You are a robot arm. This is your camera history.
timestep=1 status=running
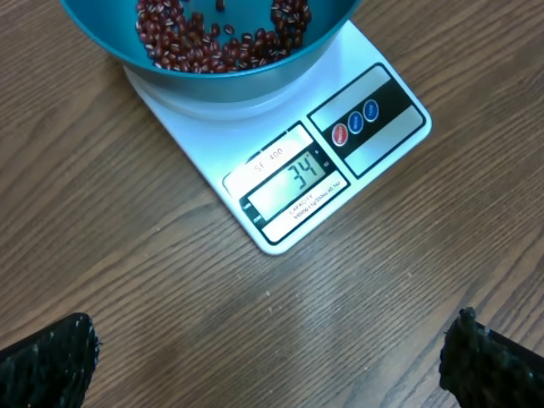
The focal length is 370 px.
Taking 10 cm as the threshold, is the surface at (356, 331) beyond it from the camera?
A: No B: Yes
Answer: B
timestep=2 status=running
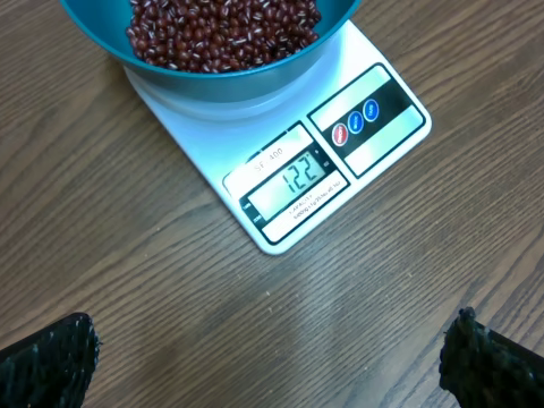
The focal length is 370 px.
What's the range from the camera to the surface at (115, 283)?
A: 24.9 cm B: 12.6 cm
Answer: A
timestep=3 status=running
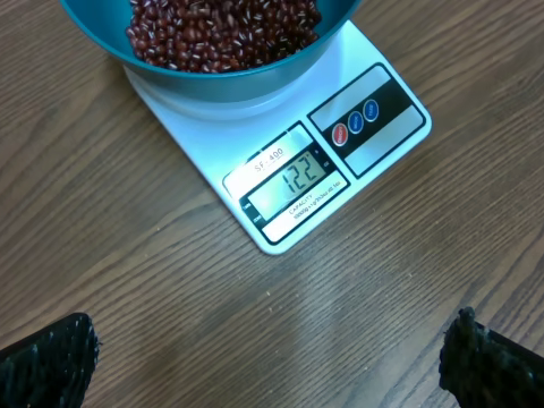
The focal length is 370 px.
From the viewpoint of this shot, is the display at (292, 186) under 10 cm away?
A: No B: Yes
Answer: A
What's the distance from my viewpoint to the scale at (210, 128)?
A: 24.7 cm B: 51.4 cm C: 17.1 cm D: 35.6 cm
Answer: A
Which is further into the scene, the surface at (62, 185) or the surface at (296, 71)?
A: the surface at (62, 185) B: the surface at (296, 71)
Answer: A
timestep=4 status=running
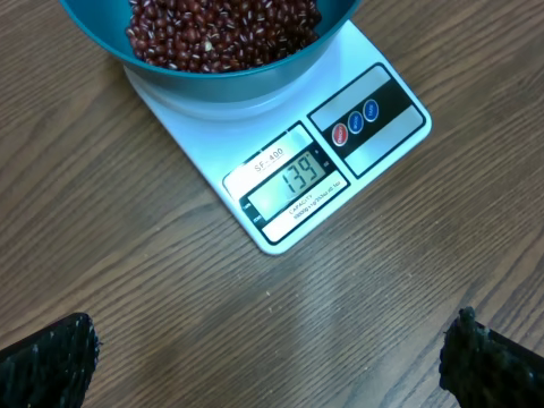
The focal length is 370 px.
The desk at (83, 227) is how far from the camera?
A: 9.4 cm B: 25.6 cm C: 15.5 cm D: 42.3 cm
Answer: B
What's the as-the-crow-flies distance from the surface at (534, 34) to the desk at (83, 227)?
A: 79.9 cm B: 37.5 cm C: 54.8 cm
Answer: B
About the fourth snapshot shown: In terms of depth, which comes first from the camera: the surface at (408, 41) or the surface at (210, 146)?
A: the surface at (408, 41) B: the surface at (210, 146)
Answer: B
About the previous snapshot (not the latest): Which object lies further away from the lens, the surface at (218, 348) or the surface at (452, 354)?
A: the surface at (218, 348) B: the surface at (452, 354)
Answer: A
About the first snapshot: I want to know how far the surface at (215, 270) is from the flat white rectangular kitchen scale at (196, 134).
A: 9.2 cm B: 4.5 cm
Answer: A
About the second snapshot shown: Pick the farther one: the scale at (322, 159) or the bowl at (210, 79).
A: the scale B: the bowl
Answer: A
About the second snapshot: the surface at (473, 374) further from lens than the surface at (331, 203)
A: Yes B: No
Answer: B
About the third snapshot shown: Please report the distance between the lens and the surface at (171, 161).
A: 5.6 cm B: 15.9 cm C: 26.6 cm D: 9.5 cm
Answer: C
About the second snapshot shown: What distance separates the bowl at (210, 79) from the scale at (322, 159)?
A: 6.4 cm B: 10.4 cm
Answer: B
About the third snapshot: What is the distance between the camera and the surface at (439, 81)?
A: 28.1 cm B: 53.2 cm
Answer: A
